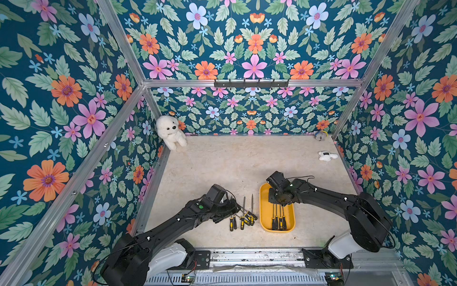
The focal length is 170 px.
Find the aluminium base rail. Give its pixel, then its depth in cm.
(290, 267), 73.5 cm
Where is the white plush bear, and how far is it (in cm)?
(172, 136), 108.8 cm
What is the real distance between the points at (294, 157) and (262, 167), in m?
0.222
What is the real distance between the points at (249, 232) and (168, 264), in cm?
37.7
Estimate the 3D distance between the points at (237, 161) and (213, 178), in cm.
18.3
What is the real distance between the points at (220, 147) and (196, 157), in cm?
16.6
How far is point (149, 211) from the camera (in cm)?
90.7
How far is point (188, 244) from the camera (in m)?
0.682
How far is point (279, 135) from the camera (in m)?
1.264
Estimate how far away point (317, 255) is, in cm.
73.4
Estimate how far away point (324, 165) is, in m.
1.084
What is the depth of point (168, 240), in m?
0.492
